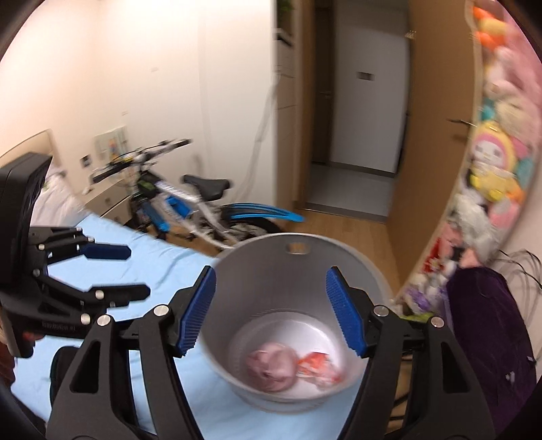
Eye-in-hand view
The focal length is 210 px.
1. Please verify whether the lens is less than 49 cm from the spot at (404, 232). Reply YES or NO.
NO
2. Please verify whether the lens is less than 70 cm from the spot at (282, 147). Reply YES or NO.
NO
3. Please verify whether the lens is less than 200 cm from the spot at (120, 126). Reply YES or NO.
YES
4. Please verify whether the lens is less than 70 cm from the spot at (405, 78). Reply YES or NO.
NO
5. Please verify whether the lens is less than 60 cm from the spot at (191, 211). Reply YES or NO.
NO
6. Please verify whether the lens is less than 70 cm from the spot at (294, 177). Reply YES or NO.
NO
